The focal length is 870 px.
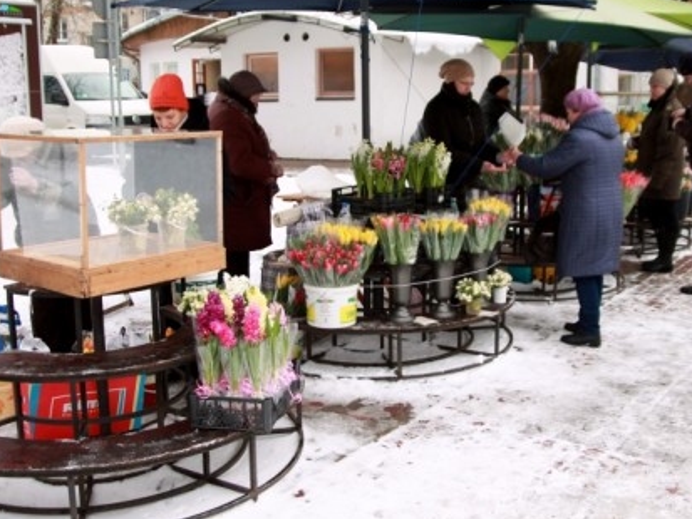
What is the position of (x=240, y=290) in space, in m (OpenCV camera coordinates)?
(-0.45, 0.13, 3.77)

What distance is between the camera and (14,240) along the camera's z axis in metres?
4.13

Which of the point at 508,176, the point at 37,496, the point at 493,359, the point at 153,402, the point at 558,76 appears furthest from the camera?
the point at 558,76

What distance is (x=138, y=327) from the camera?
6334 millimetres

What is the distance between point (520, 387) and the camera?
5017 millimetres

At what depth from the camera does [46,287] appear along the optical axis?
381 cm

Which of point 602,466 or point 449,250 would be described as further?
point 449,250

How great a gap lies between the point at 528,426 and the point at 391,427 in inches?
28.0

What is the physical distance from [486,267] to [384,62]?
14.6 meters

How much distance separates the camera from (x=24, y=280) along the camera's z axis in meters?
3.93

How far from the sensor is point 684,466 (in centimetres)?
395

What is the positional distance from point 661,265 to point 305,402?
4.80 metres

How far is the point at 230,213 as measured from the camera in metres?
5.64

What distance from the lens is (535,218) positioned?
7.16 metres

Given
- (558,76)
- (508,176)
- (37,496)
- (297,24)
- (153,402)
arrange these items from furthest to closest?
(297,24), (558,76), (508,176), (153,402), (37,496)

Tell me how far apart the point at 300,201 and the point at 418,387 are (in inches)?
79.1

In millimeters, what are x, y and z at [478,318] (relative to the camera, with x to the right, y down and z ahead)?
(823, 368, 5342)

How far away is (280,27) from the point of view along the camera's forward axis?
19959 mm

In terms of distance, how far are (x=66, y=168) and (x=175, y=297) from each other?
2.18 metres

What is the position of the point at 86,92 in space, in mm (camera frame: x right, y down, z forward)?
(-5511, -3558, 18784)

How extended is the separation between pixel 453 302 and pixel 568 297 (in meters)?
2.01

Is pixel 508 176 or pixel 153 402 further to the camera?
pixel 508 176

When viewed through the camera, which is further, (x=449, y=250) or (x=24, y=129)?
(x=449, y=250)
